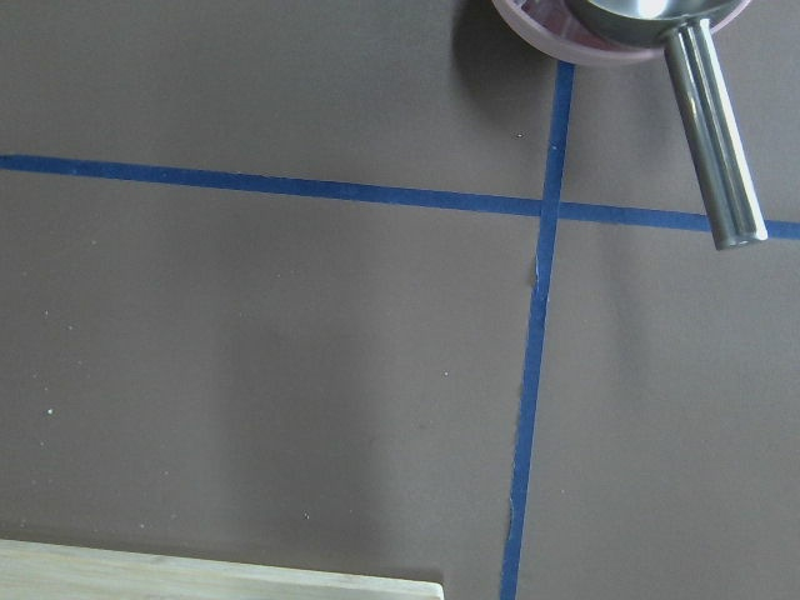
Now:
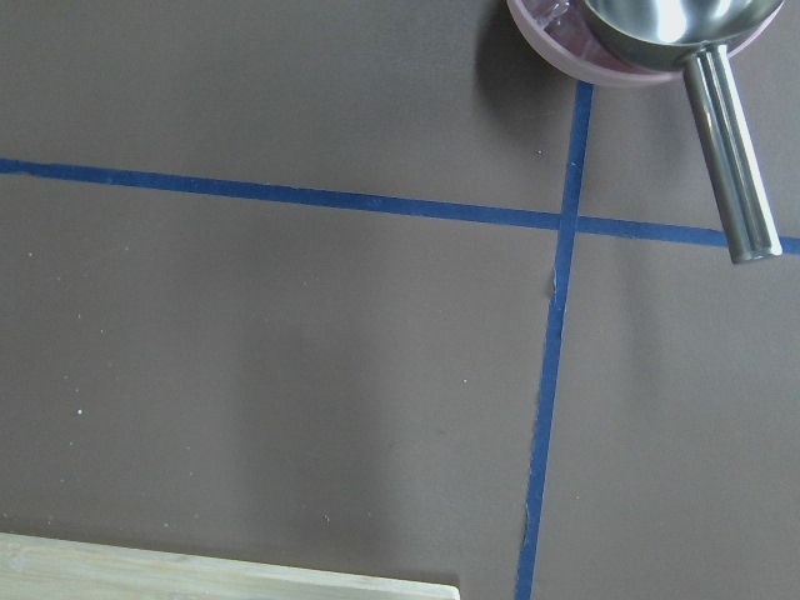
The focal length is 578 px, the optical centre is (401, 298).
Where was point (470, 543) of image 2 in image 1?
[454, 538]
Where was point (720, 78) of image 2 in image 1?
[702, 53]
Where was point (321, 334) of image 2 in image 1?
[297, 327]
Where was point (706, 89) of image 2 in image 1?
[688, 66]
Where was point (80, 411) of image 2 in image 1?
[50, 411]
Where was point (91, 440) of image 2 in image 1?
[63, 440]
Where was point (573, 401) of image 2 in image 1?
[557, 393]
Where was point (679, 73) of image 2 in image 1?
[660, 49]
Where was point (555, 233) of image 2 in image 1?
[537, 219]
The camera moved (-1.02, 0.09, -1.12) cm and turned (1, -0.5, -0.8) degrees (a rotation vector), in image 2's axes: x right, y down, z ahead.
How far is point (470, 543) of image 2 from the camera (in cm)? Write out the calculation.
Match in image 1: (454, 538)
Lens distortion: small
Corrected for the turn = (454, 538) rotated by (-1, 0.5, 0.8) degrees = (456, 551)
Shift in x = 456 − 470 = -14 px
Pixels from centre = 456 − 401 = 55 px
Depth = (focal length × move right − pixels from centre × move ahead) ÷ shift = (578 × (-1.02) − 55 × (-1.12)) ÷ (-14) = (-589.56 − (-61.6)) ÷ (-14) = -527.96 ÷ (-14) = 37.7 cm
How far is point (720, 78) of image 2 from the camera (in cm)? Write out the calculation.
Match in image 1: (702, 53)
Lens distortion: small
Corrected for the turn = (702, 53) rotated by (-1, 0.5, 0.8) degrees = (710, 68)
Shift in x = 710 − 720 = -10 px
Pixels from centre = 710 − 401 = 309 px
Depth = (focal length × move right − pixels from centre × move ahead) ÷ shift = (578 × (-1.02) − 309 × (-1.12)) ÷ (-10) = (-589.56 − (-346.08)) ÷ (-10) = -243.48 ÷ (-10) = 24.3 cm
